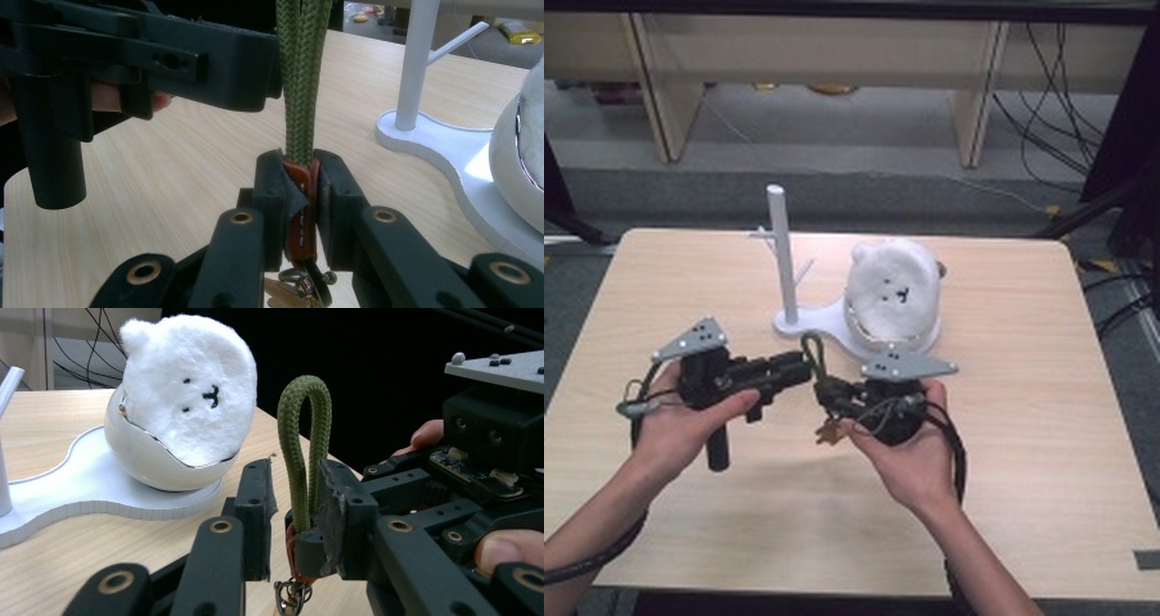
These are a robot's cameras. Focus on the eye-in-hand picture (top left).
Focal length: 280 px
distance from camera to the point at (386, 38)? Give it in millimetres. Leave out the unit.
2141
Give me the range from the camera to the point at (252, 124). Give it in millimetres. Leave out the unit.
367
What's the straight distance from the point at (252, 124) over to the point at (263, 203)? Give it in millimetres. Leave out the unit.
297
